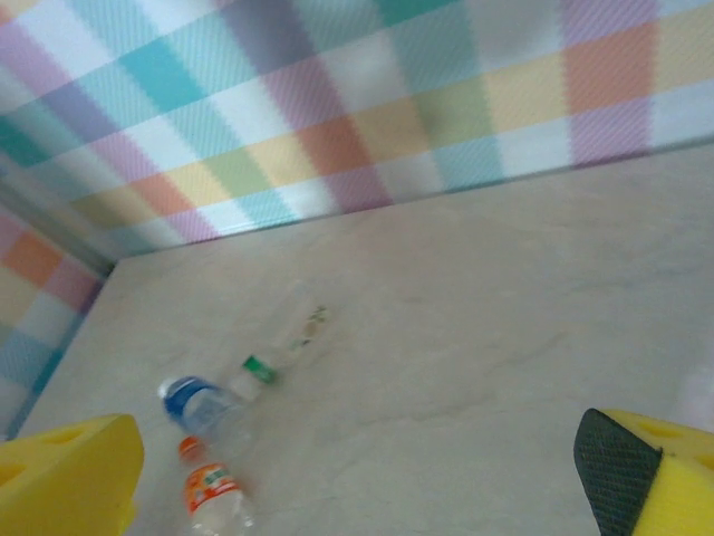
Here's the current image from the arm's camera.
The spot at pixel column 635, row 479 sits 76mm from the camera.
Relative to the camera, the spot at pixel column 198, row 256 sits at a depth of 840mm.
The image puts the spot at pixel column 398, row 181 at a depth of 663mm.
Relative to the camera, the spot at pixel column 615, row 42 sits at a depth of 463mm.
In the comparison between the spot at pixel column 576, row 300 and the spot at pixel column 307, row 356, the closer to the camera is the spot at pixel column 576, row 300.
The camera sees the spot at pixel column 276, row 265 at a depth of 724mm.
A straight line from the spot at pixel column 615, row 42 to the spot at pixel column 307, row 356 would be 508mm long.
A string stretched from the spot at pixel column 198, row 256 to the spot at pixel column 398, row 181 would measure 420mm.
